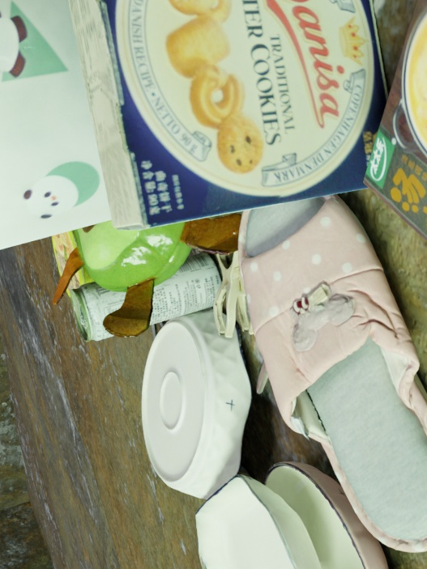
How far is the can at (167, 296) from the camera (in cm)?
75.4
